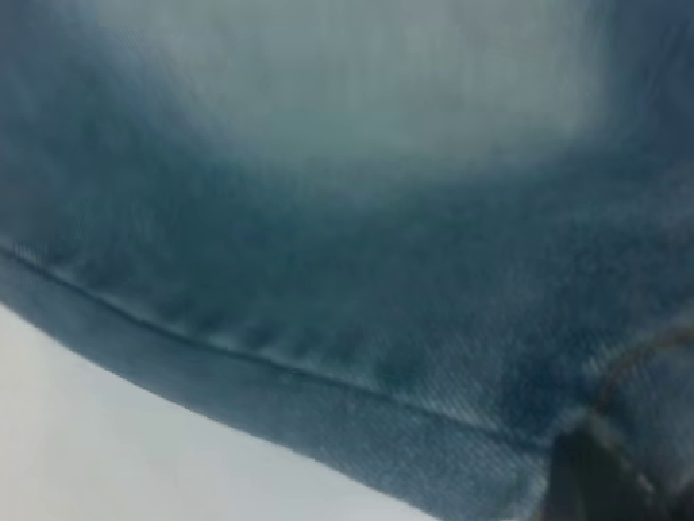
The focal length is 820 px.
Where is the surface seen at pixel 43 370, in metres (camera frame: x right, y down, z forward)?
(-0.099, 0.036, 0.265)

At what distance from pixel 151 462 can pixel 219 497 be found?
2.5cm

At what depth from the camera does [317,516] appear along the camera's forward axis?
24.9cm

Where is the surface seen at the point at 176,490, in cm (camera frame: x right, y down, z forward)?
(-5.4, 7.3, 25.9)

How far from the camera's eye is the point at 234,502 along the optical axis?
255mm

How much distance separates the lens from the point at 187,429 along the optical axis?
25.7 cm

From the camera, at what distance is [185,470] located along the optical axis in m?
0.258

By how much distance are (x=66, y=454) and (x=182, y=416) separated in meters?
0.043

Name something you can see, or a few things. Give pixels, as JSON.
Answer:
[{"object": "stitched hem", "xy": [286, 369]}]

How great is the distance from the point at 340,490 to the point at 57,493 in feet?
0.312

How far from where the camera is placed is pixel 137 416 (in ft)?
0.851

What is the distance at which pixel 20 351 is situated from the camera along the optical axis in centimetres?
26.6

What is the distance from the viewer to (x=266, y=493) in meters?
0.253

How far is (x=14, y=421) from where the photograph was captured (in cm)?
26.8
